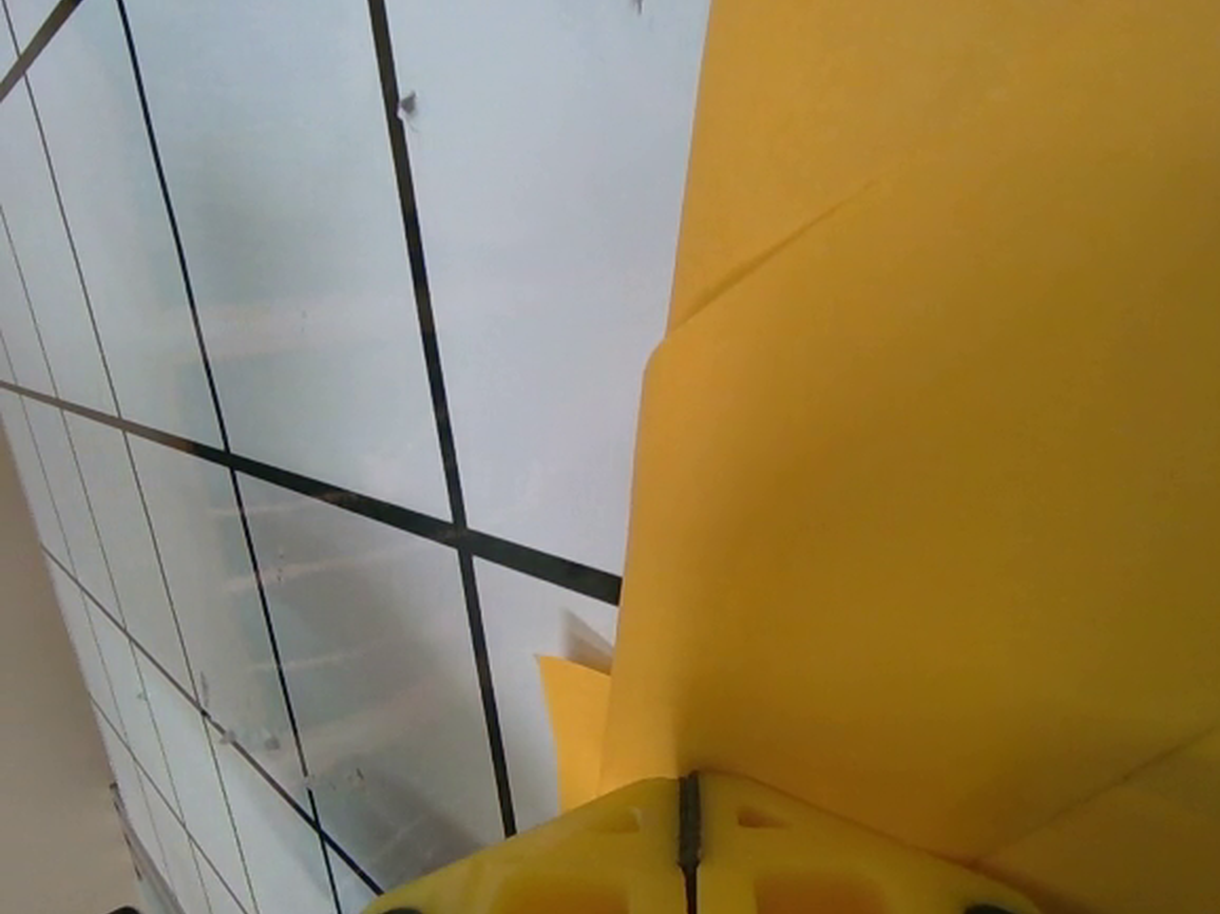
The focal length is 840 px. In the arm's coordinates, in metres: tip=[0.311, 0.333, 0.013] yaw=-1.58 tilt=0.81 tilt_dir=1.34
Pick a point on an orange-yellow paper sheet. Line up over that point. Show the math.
Orange-yellow paper sheet: pixel (986, 579)
Spot straight below the gripper: (707, 811)
Error right in the image ≈ 0.031 m
Error up in the image ≈ 0.037 m
Image right, in the arm's axes = (cos(yaw), sin(yaw)) = (cos(-1.58), sin(-1.58)) = (-0.009, -1.000)
Image up, in the arm's axes = (-sin(yaw), cos(yaw)) = (1.000, -0.009)
Move = error right · image right + error up · image up = 0.031 · (-0.009, -1.000) + 0.037 · (1.000, -0.009) = (0.037, -0.031) m
Goal = tip + move = (0.311, 0.333) + (0.037, -0.031) = (0.348, 0.302) m
Distance to move = √(0.037² + (-0.031)²) = 0.048 m
Lined up before moving (within 0.02 m)? 0.048 ≥ 0.02, so no
